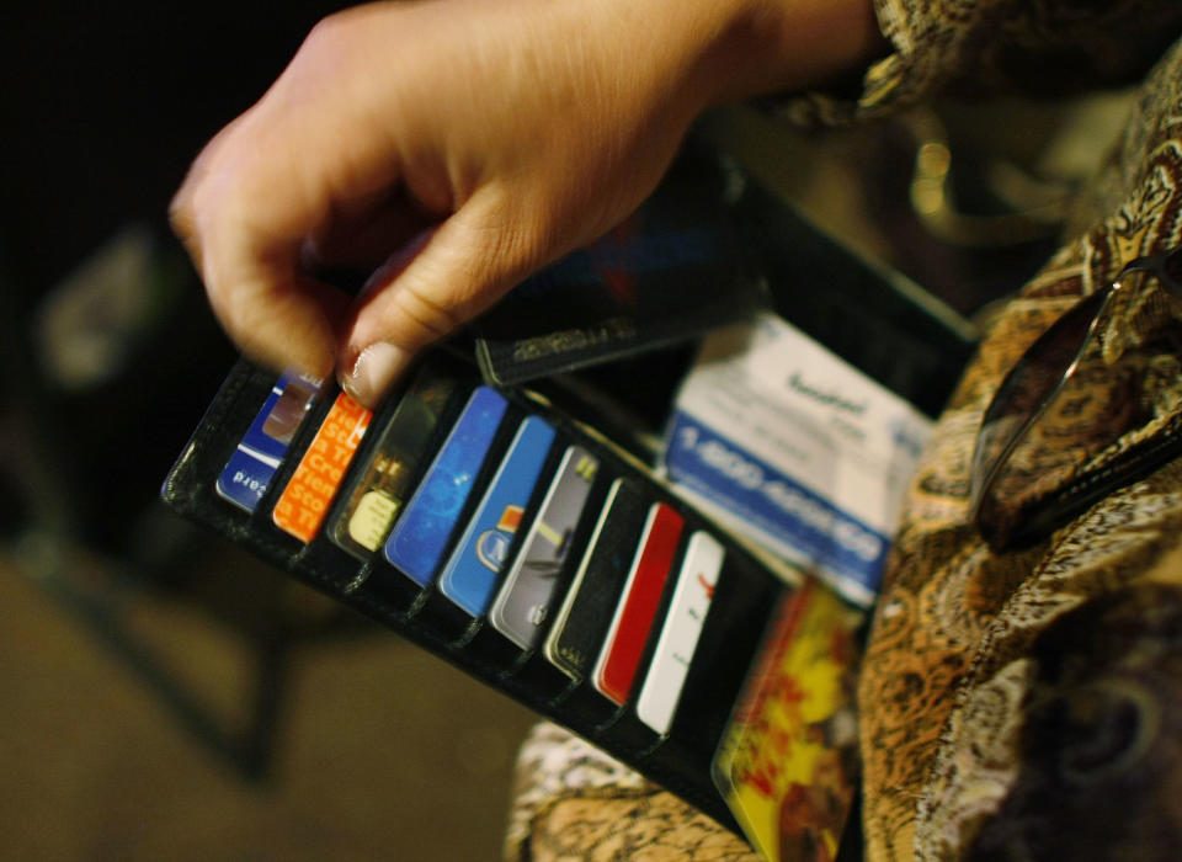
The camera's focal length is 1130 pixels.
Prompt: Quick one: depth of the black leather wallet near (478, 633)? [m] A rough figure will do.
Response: 0.28 meters

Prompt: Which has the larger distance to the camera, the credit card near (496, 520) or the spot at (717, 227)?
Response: The spot at (717, 227)

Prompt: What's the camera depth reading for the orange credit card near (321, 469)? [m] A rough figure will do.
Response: 0.28 meters

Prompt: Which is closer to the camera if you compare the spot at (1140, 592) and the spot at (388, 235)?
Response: The spot at (1140, 592)

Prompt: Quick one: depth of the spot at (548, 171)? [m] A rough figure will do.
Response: 0.29 meters

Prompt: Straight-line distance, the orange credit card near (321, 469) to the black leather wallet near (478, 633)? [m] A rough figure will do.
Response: 0.06 meters

